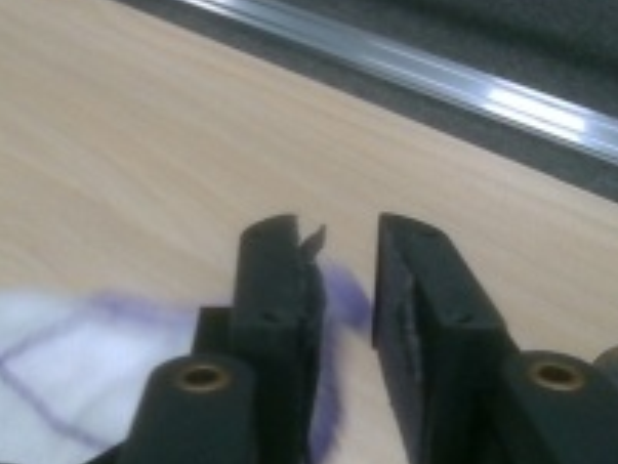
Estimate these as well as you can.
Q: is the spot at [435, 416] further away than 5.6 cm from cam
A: Yes
